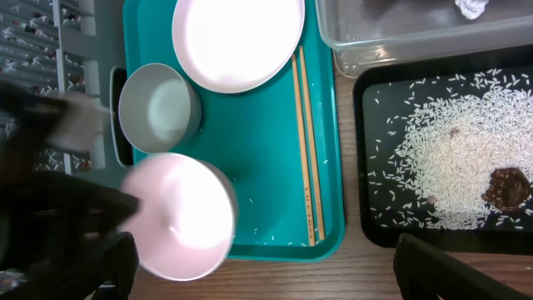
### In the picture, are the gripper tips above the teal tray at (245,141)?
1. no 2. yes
1.

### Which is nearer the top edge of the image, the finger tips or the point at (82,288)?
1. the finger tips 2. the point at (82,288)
1.

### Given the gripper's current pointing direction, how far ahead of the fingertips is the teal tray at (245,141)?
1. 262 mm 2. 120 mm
1.

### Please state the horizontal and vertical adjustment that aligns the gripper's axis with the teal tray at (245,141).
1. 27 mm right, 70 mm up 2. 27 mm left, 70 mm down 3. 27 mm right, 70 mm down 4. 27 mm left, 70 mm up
2.

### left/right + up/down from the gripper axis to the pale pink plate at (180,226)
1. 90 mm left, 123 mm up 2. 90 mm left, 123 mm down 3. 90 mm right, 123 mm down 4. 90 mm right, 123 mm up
2.

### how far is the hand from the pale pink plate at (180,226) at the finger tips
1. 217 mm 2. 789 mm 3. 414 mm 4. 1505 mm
1.

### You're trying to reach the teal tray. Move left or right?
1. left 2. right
1.

